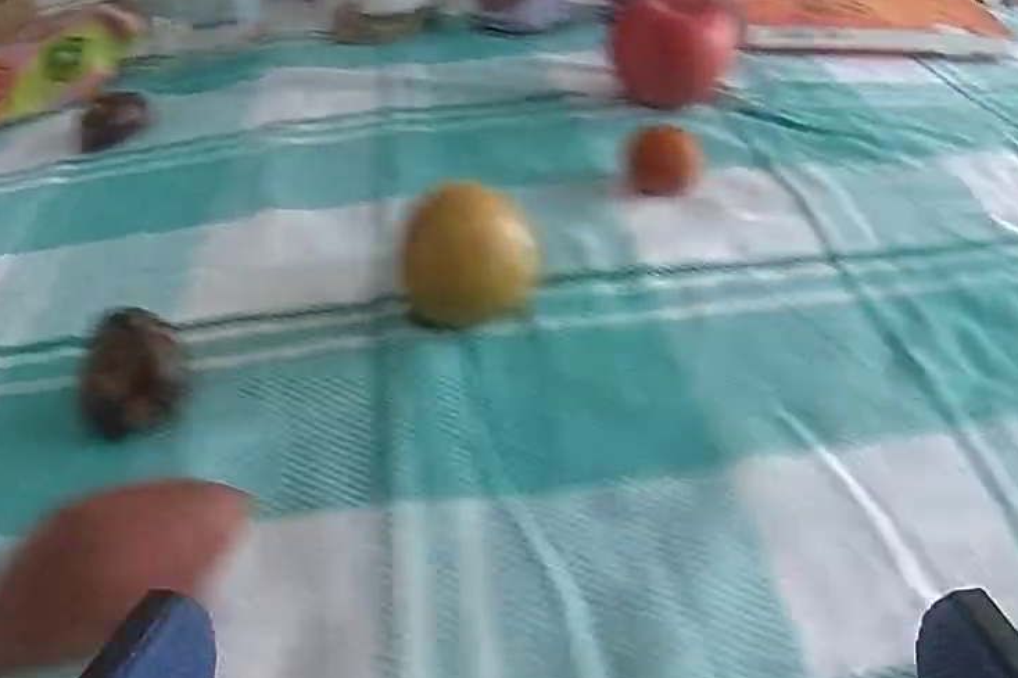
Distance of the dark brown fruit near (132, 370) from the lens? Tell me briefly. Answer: Roughly 241 millimeters from the viewpoint.
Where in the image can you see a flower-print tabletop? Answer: I can't tell, because I don't see any flower-print tabletop.
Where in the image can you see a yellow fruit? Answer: (468, 251)
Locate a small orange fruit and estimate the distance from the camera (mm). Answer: (659, 158), 353 millimeters
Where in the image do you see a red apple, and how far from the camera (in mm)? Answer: (673, 45), 405 millimeters
